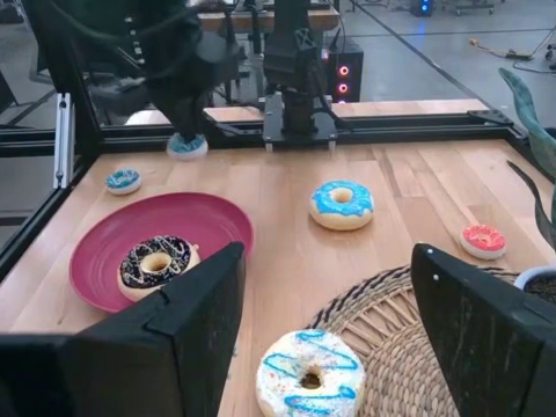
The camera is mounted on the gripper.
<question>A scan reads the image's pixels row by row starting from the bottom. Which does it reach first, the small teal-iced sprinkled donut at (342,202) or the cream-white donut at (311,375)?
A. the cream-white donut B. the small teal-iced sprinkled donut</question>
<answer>A</answer>
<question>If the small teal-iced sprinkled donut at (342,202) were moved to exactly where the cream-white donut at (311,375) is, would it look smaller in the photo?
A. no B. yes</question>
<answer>A</answer>
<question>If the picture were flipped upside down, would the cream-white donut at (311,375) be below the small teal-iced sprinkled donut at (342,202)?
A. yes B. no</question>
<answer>B</answer>
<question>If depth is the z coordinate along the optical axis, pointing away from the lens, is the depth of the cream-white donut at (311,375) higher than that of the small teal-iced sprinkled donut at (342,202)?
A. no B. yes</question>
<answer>A</answer>
